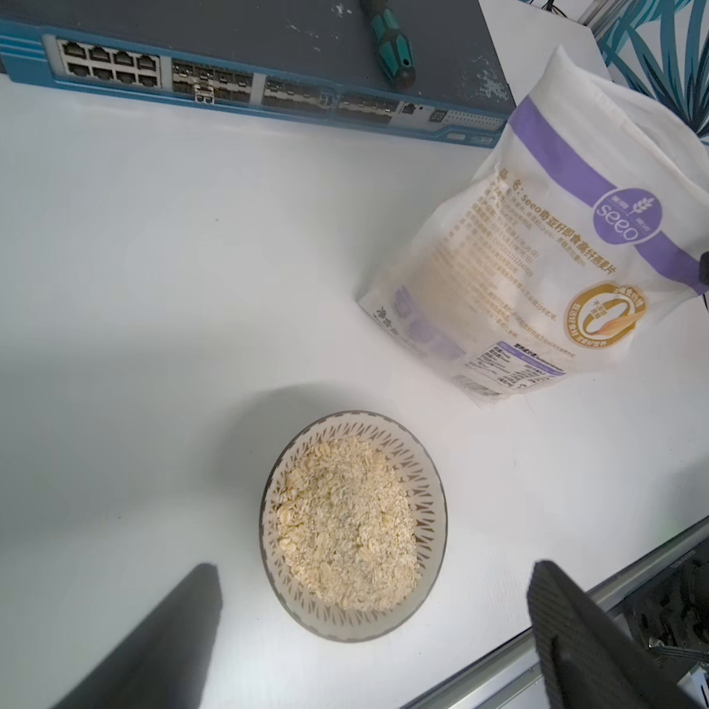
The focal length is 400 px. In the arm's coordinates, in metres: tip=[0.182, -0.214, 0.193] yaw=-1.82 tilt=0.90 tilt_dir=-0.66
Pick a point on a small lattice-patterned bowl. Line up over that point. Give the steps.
Small lattice-patterned bowl: pixel (348, 626)
Spot straight below the gripper: (261, 538)
Offset right in the picture: about 0.050 m
Offset up in the picture: about -0.044 m
Picture right, in the arm's axes = (cos(yaw), sin(yaw)) = (cos(-1.82), sin(-1.82)) = (-0.247, -0.969)
Picture up, in the arm's axes = (-sin(yaw), cos(yaw)) = (0.969, -0.247)
Move = offset right * picture right + offset up * picture up = 0.050 * (-0.247, -0.969) + (-0.044) * (0.969, -0.247) = (-0.055, -0.038) m
New position = tip + move = (0.182, -0.214) + (-0.055, -0.038) = (0.127, -0.252) m
Distance to move = sqrt((-0.055)^2 + (-0.038)^2) = 0.067 m
Lined up to begin with (within 0.02 m)? 0.067 >= 0.02, so no
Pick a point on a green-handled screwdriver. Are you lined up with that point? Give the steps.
Green-handled screwdriver: pixel (392, 45)
Spot straight below the gripper: (261, 538)
Offset right in the picture: about 0.076 m
Offset up in the picture: about 0.358 m
Picture right, in the arm's axes = (cos(yaw), sin(yaw)) = (cos(-1.82), sin(-1.82)) = (-0.247, -0.969)
Picture up, in the arm's axes = (-sin(yaw), cos(yaw)) = (0.969, -0.247)
Move = offset right * picture right + offset up * picture up = 0.076 * (-0.247, -0.969) + 0.358 * (0.969, -0.247) = (0.328, -0.162) m
New position = tip + move = (0.182, -0.214) + (0.328, -0.162) = (0.510, -0.376) m
Distance to move = sqrt(0.328^2 + (-0.162)^2) = 0.366 m
Lined up (within 0.02 m)? 0.366 >= 0.02, so no
